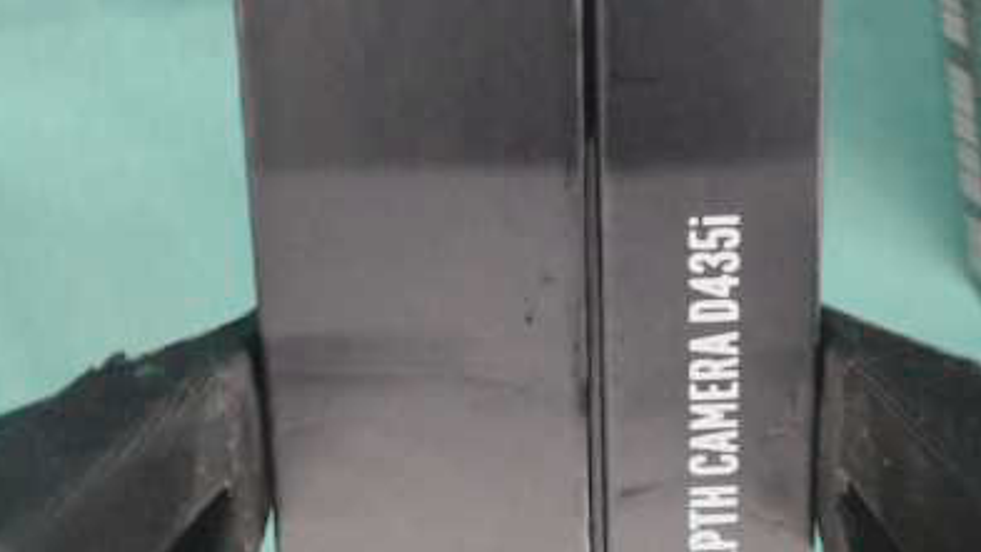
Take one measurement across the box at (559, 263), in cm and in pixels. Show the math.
True size ≈ 5.1 cm
Opposite edges: (258, 263), (819, 263)
Size in pixels = 819 − 258 = 561 px
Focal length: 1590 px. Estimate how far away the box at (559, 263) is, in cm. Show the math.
Distance from the camera = focal length × true size ÷ size in pixels = 1590 × 5.1 ÷ 561 = 14.5 cm
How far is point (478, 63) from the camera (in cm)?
14.0
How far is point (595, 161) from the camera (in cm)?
14.3
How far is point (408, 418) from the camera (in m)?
0.148
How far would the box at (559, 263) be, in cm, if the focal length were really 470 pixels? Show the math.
Distance from the camera = focal length × true size ÷ size in pixels = 470 × 5.1 ÷ 561 = 4.3 cm
